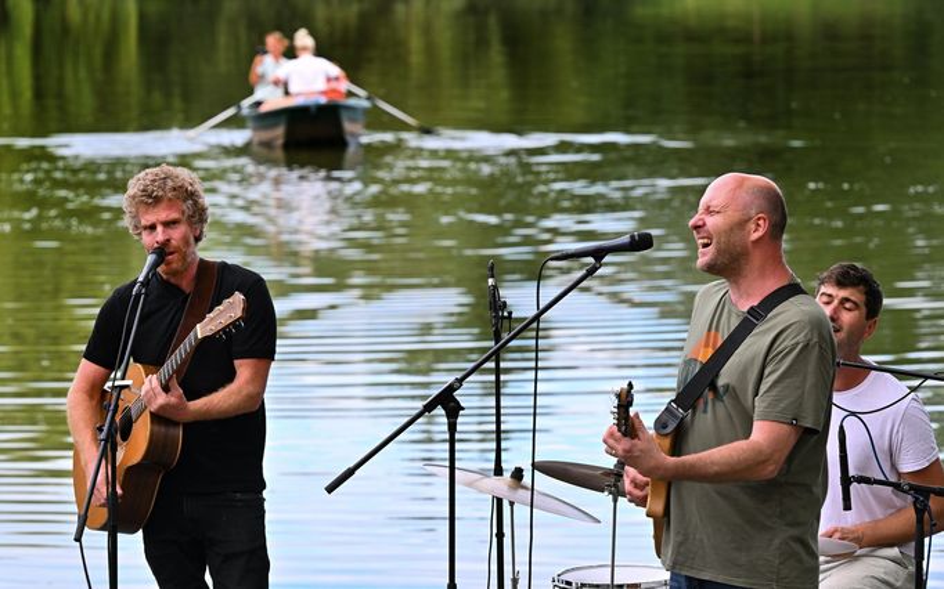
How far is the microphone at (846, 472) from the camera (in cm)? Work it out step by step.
Edges: (842, 423), (847, 511)
Physical size across the view ≈ 22.4 cm
Size in pixels = sqrt((847 - 842)^2 + (511 - 423)^2) = 88 px
Focal length ≈ 3250 px
Depth = focal length * physical size / size in pixels = 3250 * 22.4 / 88 = 827.3 cm
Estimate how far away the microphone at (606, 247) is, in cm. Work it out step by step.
Edges: (548, 257), (653, 239)
Physical size across the view ≈ 26.0 cm
Size in pixels = sqrt((653 - 548)^2 + (257 - 239)^2) = 107 px
Depth = focal length * physical size / size in pixels = 3250 * 26.0 / 107 = 789.7 cm
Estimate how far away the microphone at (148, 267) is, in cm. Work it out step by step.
Edges: (163, 246), (133, 293)
Physical size across the view ≈ 14.4 cm
Size in pixels = sqrt((163 - 133)^2 + (293 - 246)^2) = 56 px
Depth = focal length * physical size / size in pixels = 3250 * 14.4 / 56 = 835.7 cm
